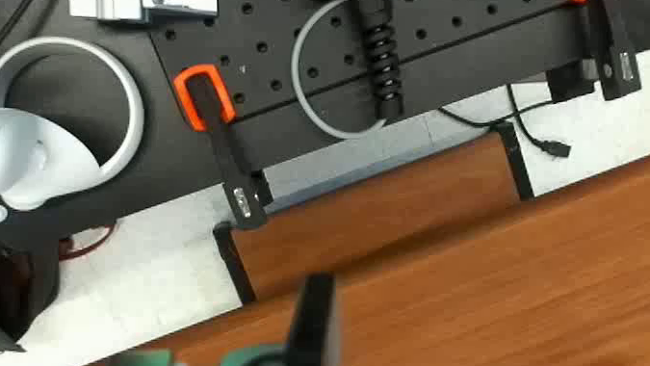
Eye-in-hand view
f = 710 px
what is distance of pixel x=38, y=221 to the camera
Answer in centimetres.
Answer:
49.8 centimetres
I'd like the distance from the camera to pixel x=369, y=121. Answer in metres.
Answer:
0.491 metres
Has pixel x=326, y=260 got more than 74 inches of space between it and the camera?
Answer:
nope
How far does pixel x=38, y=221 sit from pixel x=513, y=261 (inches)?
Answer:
12.7 inches
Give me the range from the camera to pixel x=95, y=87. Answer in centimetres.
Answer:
48.7 centimetres
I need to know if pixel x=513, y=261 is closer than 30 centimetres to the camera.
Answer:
nope
